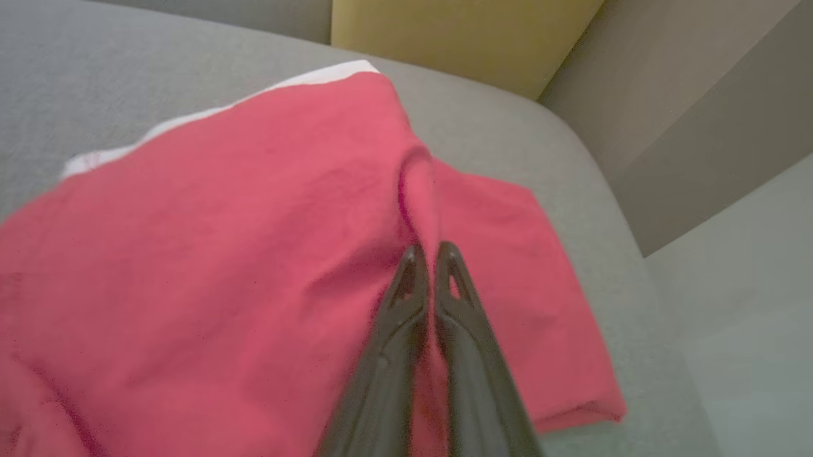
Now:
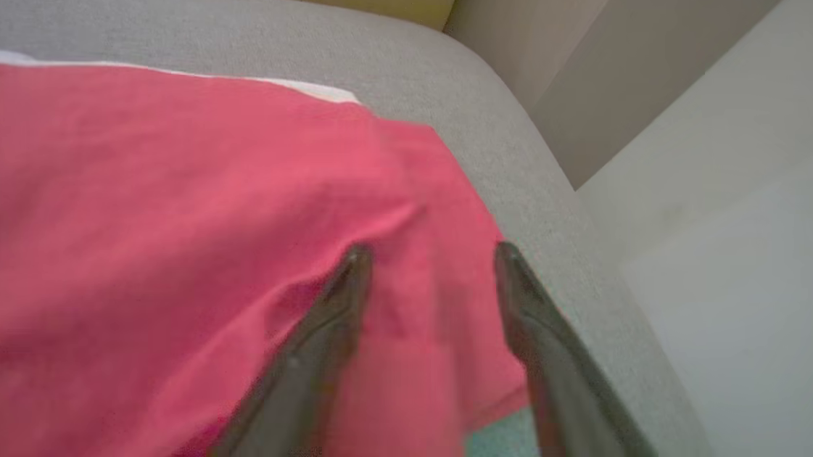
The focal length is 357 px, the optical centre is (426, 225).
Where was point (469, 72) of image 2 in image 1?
[562, 143]
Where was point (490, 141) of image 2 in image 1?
[574, 206]
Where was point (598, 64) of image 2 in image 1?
[682, 149]
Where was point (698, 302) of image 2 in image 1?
[757, 393]
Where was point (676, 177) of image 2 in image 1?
[750, 263]
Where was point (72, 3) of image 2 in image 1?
[283, 60]
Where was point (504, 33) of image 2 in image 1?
[597, 109]
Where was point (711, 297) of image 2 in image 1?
[772, 389]
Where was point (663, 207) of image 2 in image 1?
[733, 291]
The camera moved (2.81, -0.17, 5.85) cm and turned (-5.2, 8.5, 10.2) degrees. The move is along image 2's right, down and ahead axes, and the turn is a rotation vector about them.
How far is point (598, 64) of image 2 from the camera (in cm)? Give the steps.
Match in image 1: (682, 149)
Lens distortion: small
Without the rotation = (682, 149) rotated by (5.2, -8.5, -10.2) degrees = (596, 85)
Parallax in y = 85 − 64 = 21 px
Pixels from centre = 85 − 225 = -140 px
Depth = (focal length × move down − pixels from centre × move ahead) / parallax = (357 × (-0.17) − (-140) × 5.85) / 21 = (-60.69 − (-819)) / 21 = 758.31 / 21 = 36.1 cm
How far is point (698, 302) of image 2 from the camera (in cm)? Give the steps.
Match in image 1: (757, 393)
Lens distortion: too large to triangulate
Depth by eye ≈ 49.7 cm
